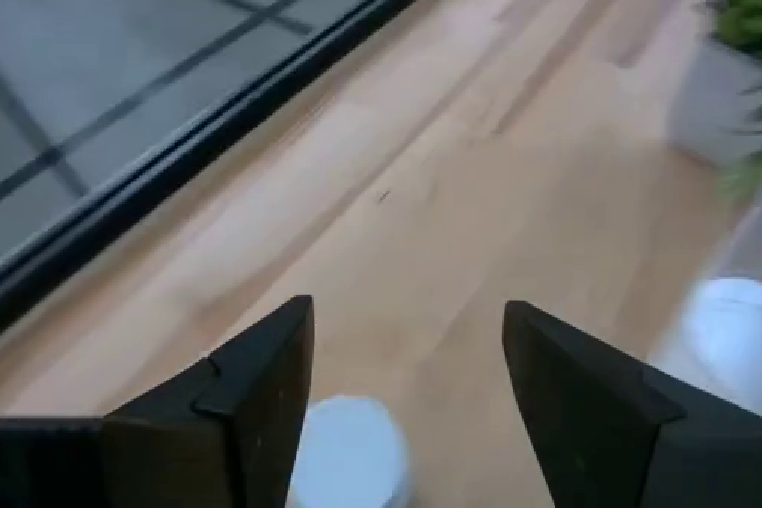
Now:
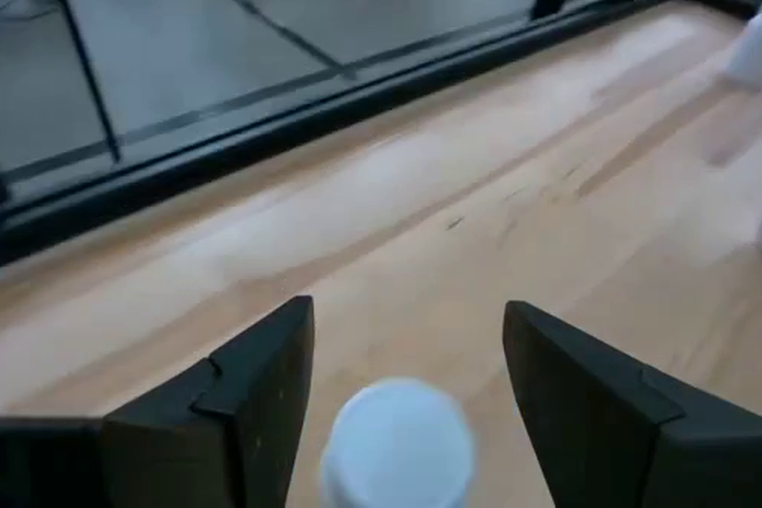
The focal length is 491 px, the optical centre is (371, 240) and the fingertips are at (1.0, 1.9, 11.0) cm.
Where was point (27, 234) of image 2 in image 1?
out of view
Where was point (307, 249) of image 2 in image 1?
[254, 256]
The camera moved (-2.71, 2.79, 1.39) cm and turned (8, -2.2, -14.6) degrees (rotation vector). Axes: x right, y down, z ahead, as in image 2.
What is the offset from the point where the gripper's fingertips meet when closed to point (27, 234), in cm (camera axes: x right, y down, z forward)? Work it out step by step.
Same point in image 1: out of view, so can't triangulate
Depth ≈ 23.9 cm
Right of the camera ≈ -16.9 cm
Down from the camera ≈ -0.3 cm
From the fingertips = (right, down, depth) - fingertips = (-16.9, -0.3, 23.9) - (1.0, 1.9, 11.0) = (-17.9, -2.2, 12.9) cm
If I closed now, would that point be between the fingertips? no
